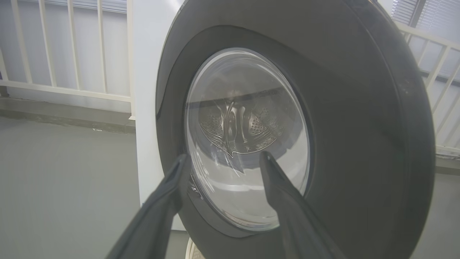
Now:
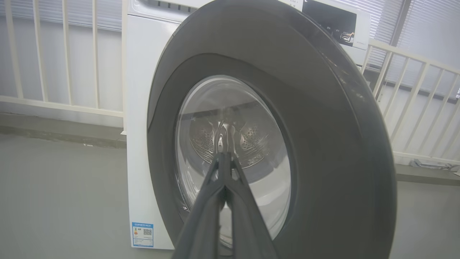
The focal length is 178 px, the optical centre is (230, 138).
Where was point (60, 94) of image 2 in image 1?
[68, 78]
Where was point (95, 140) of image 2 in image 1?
[104, 125]
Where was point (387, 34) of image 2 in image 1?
[407, 15]
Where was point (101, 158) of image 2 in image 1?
[110, 142]
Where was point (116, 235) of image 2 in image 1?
[127, 216]
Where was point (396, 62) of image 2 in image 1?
[414, 46]
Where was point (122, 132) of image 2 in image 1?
[130, 117]
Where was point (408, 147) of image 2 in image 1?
hidden
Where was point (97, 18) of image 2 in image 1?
[102, 0]
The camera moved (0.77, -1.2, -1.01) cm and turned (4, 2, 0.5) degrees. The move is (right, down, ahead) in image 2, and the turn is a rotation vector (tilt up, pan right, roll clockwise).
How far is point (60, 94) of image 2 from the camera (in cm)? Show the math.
Same point in image 1: (68, 78)
Lens distortion: too large to triangulate
Estimated depth: about 127.0 cm
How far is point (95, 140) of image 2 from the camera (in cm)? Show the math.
Same point in image 1: (104, 125)
Lens distortion: small
Corrected for the turn = (104, 125) rotated by (-4, -2, -0.5) degrees = (95, 138)
Disparity in y = 138 - 140 = -2 px, too small to triangulate
Estimated depth: about 127.1 cm
